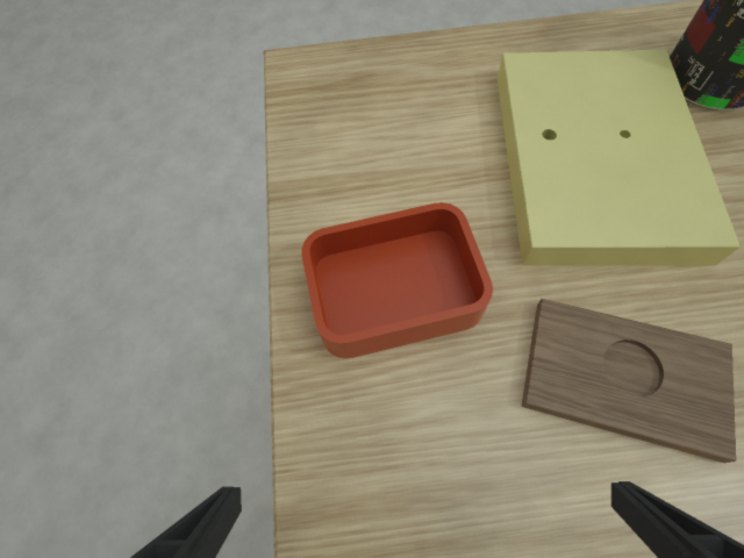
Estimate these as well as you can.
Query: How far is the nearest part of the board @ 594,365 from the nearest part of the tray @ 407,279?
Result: Around 29 millimeters.
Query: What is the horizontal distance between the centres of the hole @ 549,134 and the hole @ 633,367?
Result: Around 151 millimeters.
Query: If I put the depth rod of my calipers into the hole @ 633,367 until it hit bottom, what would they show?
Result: Around 5 millimeters.
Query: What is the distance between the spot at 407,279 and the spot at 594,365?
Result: Around 111 millimeters.
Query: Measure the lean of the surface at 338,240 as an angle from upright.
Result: Around 0 degrees.
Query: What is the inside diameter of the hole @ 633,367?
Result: Around 30 millimeters.
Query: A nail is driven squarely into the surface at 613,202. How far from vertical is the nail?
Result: Around 0 degrees.
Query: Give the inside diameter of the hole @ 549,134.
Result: Around 9 millimeters.
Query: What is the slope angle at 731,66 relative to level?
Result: Around 90 degrees.
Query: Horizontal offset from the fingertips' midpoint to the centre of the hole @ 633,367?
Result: Around 134 millimeters.
